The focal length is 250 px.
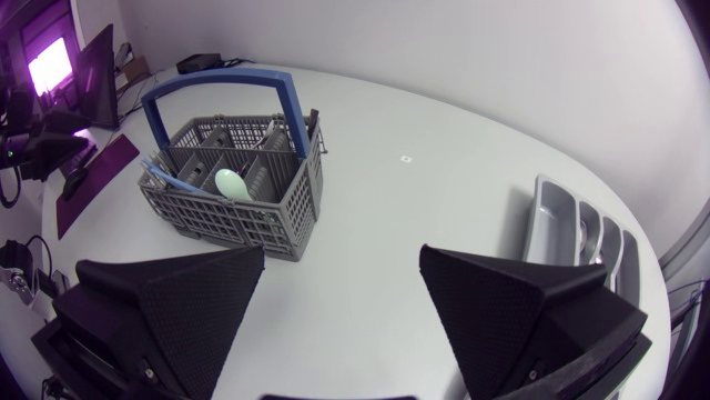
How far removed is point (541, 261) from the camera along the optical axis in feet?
0.908

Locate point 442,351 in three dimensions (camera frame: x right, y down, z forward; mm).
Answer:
(107, 180, 219)

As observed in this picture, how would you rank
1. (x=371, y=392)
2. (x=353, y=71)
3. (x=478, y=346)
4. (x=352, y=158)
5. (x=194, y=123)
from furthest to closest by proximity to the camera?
1. (x=353, y=71)
2. (x=352, y=158)
3. (x=194, y=123)
4. (x=371, y=392)
5. (x=478, y=346)

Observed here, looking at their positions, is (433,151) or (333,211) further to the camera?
(433,151)

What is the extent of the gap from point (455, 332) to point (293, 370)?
217 mm

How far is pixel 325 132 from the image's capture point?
493mm

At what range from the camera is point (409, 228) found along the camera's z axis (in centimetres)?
33.6

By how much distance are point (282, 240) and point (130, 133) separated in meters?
0.729

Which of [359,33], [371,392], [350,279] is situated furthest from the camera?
[359,33]

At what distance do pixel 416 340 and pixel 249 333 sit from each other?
7.42 inches

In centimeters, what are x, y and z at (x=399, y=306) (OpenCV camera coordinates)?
(6.3, 13.6, 26.3)

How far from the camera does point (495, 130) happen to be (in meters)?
0.499

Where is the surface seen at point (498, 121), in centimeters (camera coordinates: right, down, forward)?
(39.0, -16.6, 54.0)

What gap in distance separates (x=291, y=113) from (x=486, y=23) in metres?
0.496

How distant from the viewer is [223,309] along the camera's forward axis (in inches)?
2.80

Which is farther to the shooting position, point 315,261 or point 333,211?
point 333,211

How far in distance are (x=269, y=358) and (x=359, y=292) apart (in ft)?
0.431

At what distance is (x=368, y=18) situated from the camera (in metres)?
0.543

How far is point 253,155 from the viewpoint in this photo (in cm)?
27.8

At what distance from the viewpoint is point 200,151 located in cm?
29.0

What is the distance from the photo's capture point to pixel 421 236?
0.327m

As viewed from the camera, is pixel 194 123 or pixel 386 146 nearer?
pixel 194 123

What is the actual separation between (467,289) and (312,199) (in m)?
0.238
